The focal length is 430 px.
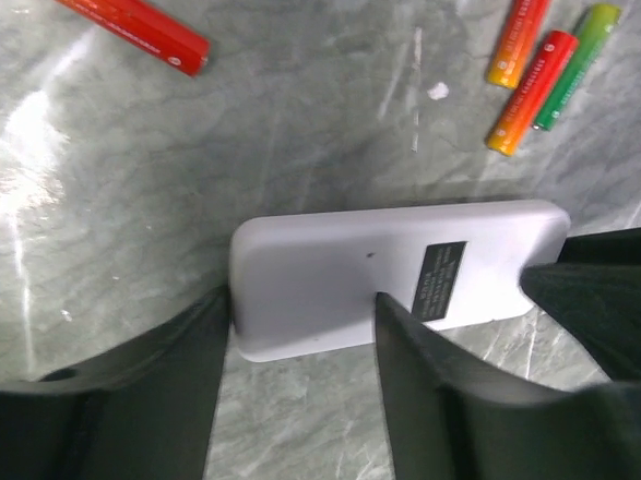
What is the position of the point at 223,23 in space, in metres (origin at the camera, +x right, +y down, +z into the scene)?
(-0.026, -0.058, 0.114)

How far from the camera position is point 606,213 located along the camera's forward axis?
0.675ft

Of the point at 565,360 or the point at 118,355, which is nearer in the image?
the point at 118,355

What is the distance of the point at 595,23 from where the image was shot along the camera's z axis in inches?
5.70

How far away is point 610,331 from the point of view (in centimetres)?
14.4

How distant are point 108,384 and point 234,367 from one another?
0.342ft

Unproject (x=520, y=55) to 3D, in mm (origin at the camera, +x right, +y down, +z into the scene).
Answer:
(65, -60, 140)

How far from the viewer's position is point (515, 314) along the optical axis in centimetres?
18.6

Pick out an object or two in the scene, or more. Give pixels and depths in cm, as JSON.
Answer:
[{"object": "remote control", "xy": [332, 268], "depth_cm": 14.0}]

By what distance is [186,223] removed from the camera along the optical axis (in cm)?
13.6

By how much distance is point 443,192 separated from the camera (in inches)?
6.52

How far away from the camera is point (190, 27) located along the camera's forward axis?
0.112 m

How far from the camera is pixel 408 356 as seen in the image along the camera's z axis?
98 millimetres

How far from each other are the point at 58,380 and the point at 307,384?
13.0cm

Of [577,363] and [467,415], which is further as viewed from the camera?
[577,363]

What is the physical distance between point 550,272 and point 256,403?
0.130 meters

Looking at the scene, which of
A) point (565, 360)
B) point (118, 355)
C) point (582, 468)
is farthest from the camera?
point (565, 360)

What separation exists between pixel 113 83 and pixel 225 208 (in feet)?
0.154
